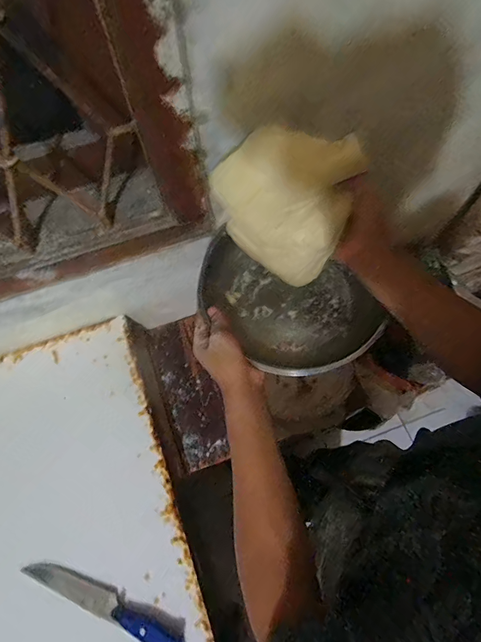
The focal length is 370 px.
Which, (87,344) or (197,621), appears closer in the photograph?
(197,621)

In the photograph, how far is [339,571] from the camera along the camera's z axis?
14.39 inches

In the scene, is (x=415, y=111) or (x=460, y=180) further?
(x=460, y=180)

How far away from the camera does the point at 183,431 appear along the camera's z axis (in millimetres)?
706

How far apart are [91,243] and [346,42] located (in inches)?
15.47

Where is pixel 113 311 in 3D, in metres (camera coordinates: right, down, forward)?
(-0.238, -0.018, 0.693)

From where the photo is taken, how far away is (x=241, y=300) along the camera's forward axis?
521mm

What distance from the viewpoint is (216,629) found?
52.3 cm

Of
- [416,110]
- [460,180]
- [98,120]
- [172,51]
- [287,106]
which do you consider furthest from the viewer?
[460,180]

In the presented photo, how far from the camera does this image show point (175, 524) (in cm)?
56.4

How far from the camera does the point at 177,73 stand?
0.335 meters

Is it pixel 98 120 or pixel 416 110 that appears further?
pixel 416 110

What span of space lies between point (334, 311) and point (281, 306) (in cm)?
7.2

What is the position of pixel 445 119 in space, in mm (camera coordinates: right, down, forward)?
(326, -320, 589)

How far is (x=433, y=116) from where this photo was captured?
59.0 cm

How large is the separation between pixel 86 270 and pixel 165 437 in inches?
13.28

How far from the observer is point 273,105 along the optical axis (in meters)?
0.399

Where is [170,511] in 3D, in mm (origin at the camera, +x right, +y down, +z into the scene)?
(-108, 294, 571)

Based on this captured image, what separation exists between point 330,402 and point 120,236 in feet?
1.449

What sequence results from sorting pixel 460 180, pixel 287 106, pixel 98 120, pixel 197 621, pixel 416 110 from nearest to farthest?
pixel 287 106, pixel 98 120, pixel 197 621, pixel 416 110, pixel 460 180

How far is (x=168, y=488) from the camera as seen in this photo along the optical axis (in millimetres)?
580

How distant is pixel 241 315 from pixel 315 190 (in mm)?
208

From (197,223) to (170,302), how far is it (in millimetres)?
207
